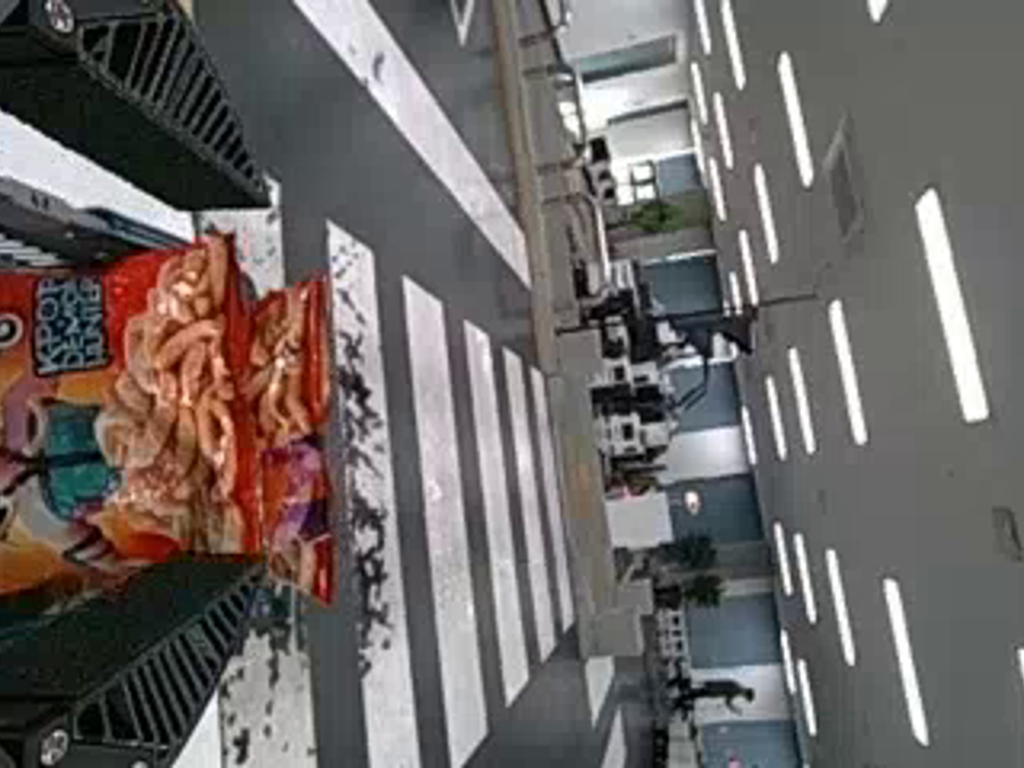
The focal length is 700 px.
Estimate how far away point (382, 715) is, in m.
2.42
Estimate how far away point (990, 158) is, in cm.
313.4
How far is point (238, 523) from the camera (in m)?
0.33
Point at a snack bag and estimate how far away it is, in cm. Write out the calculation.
Location: (289, 385)
Edges: (285, 290), (292, 584)
Size in pixels = sqrt((292 - 285)^2 + (584 - 290)^2) = 294 px
Real size: about 15.8 cm
Distance from the camera = focal length * real size / size in pixels = 700 * 15.8 / 294 = 37.6 cm
